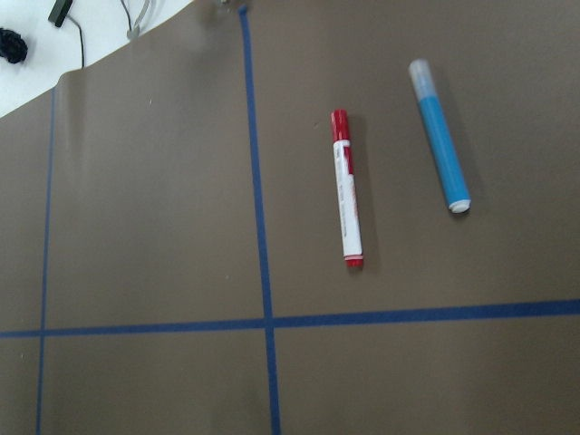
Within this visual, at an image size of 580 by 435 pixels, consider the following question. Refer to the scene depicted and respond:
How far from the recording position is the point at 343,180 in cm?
36.8

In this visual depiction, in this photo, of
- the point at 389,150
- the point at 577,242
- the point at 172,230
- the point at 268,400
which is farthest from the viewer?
the point at 172,230

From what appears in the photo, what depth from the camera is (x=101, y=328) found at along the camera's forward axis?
20.91 inches

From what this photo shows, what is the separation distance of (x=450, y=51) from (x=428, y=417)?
0.955ft

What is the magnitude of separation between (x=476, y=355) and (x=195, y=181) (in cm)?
33.4

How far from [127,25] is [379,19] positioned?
593 mm

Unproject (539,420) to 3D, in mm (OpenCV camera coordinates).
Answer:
(166, 136, 276)

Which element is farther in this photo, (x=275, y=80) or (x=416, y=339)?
(x=275, y=80)

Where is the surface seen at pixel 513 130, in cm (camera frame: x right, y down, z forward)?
(16.7, -6.4, 31.2)

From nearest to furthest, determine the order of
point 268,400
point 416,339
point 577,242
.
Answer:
point 577,242
point 416,339
point 268,400

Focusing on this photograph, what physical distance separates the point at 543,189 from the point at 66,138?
0.64m

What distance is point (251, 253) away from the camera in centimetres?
42.4

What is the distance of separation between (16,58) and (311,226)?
99.4cm

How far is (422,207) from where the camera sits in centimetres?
33.9

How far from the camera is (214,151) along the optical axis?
47.2 centimetres

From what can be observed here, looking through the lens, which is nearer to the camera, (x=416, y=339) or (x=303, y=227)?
(x=416, y=339)

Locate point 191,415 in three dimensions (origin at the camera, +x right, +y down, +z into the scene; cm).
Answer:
(-10.2, 20.7, 43.3)

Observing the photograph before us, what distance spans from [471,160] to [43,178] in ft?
2.06

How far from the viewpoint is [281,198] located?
414 millimetres

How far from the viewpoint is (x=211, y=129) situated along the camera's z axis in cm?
47.9

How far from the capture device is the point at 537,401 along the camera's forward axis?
279 mm

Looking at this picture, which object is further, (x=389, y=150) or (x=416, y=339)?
(x=389, y=150)

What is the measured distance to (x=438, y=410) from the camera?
0.31 meters
